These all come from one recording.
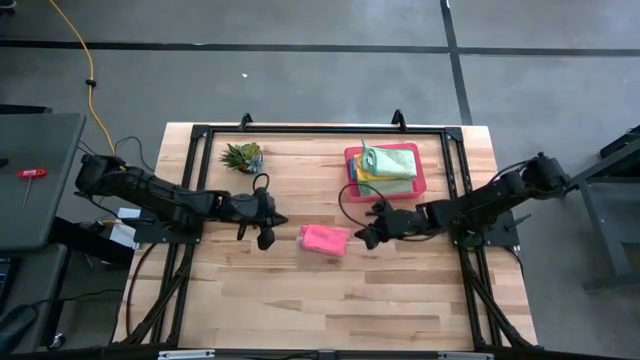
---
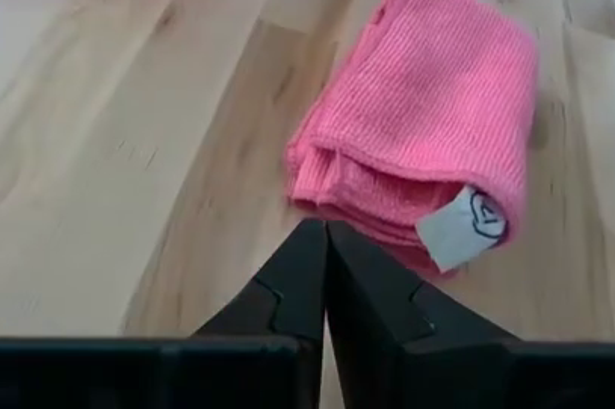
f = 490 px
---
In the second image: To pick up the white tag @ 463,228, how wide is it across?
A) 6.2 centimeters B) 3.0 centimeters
B
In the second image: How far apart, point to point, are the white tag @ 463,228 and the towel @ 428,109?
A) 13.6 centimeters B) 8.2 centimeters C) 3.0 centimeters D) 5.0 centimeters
D
